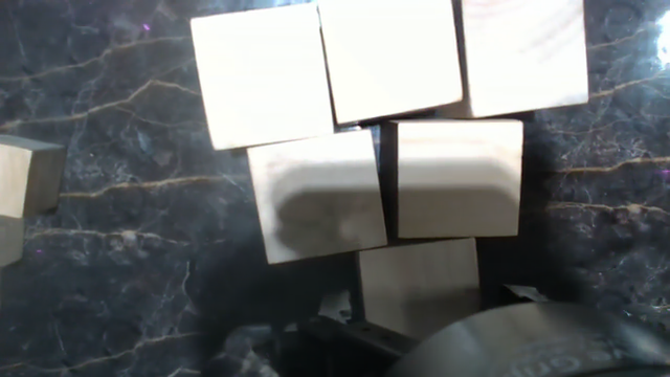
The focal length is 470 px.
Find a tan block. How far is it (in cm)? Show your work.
Location: (389, 37)
Edges: (328, 62), (455, 43)
Size in pixels = √((455 − 328)² + (62 − 43)²) = 128 px
True size ≈ 4.9 cm
Distance = focal length × true size / size in pixels = 470 × 4.9 / 128 = 18.0 cm
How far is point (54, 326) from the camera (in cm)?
24.2
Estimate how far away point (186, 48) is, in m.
0.226
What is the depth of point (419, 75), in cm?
18.4
